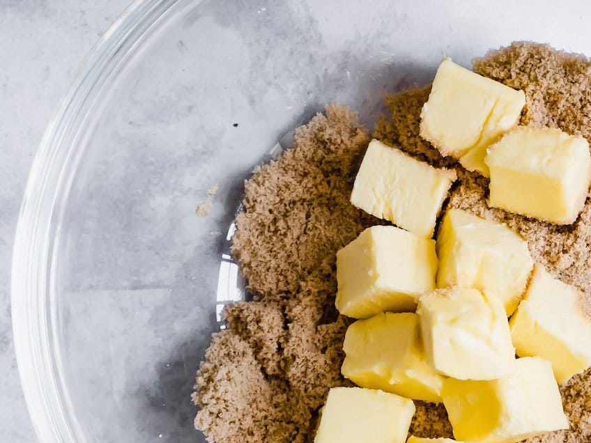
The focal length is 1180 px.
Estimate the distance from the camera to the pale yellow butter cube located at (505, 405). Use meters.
0.346
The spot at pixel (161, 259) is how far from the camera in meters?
0.401
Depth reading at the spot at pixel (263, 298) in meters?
0.391
